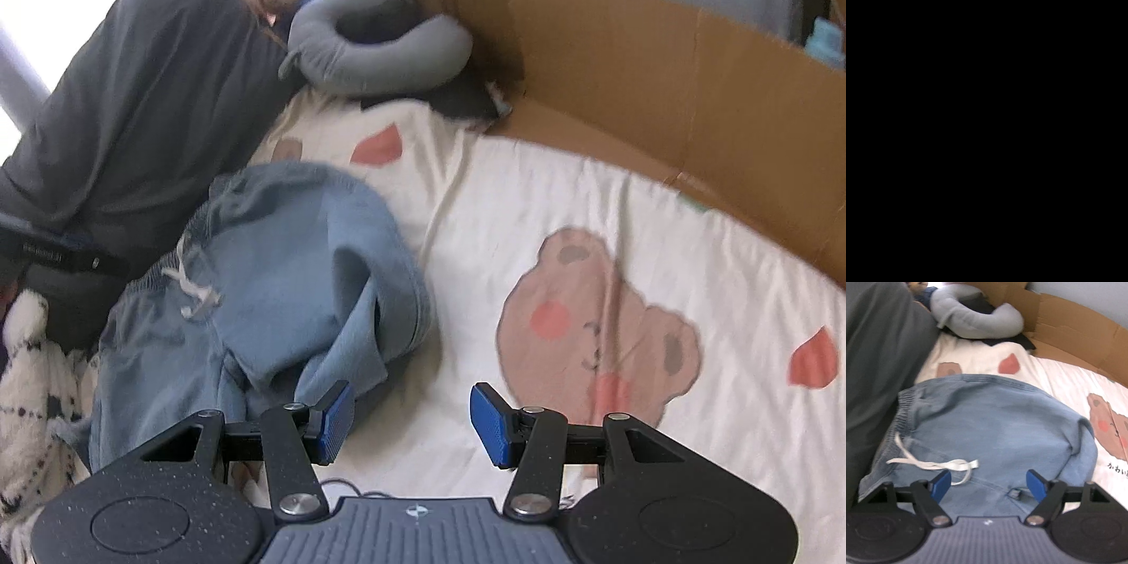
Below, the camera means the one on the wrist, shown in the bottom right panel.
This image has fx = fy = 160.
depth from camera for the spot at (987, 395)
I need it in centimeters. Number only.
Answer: 38.4
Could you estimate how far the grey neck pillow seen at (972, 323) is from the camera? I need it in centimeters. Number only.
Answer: 36.3
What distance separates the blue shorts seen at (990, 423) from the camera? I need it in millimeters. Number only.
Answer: 348
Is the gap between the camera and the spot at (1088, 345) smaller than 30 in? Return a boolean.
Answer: True
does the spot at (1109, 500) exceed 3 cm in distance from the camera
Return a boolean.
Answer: True
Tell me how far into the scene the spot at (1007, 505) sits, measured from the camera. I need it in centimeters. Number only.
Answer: 27.5
